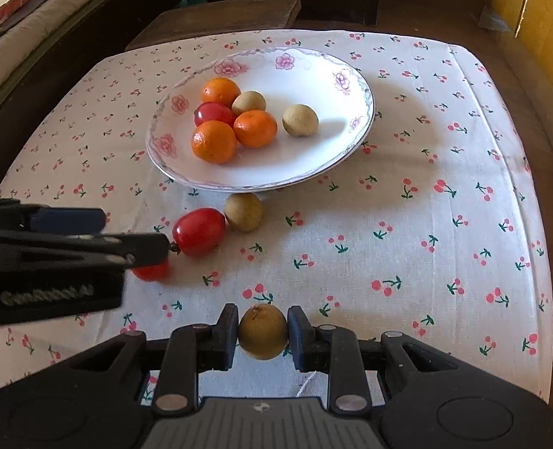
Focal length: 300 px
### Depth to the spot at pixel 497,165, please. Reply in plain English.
Measured from the camera, the spot at pixel 497,165 is 0.207 m away.

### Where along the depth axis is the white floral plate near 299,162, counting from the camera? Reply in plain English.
Measured from the camera, the white floral plate near 299,162 is 0.228 m away.

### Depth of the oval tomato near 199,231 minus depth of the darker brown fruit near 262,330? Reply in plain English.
The difference in camera distance, the oval tomato near 199,231 minus the darker brown fruit near 262,330, is 0.071 m.

